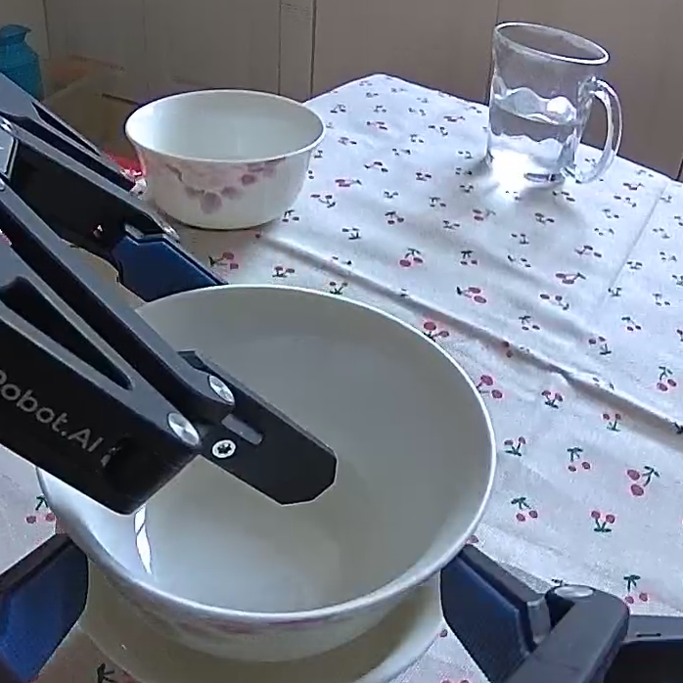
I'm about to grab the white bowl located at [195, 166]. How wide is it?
8.8 centimetres
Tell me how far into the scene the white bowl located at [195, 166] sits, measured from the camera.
35.2 centimetres
